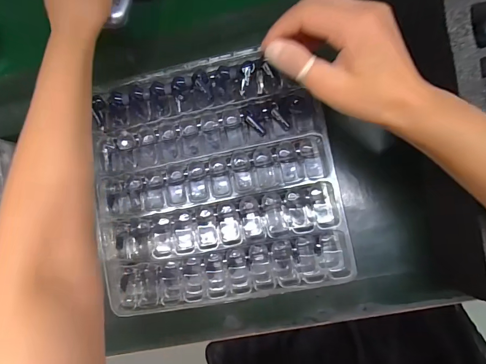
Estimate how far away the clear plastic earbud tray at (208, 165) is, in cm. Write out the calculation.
Opposite edges: (97, 202), (334, 163)
True span: about 26.2 cm
Span in pixels = sqrt((334 - 97)^2 + (202 - 163)^2) = 240 px
Focal length: about 310 px
Depth = focal length * true span / span in pixels = 310 * 26.2 / 240 = 33.8 cm
